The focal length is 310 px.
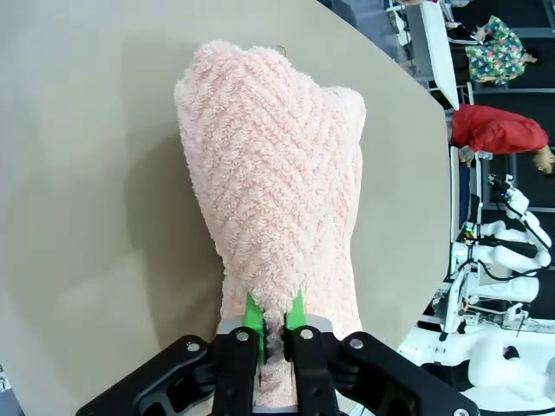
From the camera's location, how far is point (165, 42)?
0.617 feet

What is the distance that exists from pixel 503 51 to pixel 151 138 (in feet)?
10.505

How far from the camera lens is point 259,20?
0.843 feet

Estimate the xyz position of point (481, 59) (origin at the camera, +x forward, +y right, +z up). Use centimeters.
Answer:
(221.0, 188.2, 141.3)

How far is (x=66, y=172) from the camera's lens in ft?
0.484

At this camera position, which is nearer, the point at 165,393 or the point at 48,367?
the point at 165,393

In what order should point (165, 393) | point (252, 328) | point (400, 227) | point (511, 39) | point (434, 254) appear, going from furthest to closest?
point (511, 39) → point (434, 254) → point (400, 227) → point (252, 328) → point (165, 393)

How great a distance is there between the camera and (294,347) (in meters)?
0.104

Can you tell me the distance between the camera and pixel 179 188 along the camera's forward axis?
208 millimetres

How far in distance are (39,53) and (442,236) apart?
1045mm

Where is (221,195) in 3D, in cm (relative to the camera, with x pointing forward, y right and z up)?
(12.8, -2.3, 0.7)

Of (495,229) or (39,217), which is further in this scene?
(495,229)

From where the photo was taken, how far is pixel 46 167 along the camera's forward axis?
0.453 feet

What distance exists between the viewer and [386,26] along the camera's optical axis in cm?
298.3

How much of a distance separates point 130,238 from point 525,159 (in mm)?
4984

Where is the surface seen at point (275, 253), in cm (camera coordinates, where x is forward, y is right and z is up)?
(12.8, -0.1, -1.7)

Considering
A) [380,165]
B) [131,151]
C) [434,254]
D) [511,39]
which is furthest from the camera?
[511,39]

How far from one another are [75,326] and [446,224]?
3.521 feet

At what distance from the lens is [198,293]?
222 mm

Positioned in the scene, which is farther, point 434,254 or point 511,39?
point 511,39

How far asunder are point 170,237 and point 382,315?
44.0 centimetres

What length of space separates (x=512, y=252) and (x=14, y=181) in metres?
2.240

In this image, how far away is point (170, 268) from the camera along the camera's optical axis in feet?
0.670
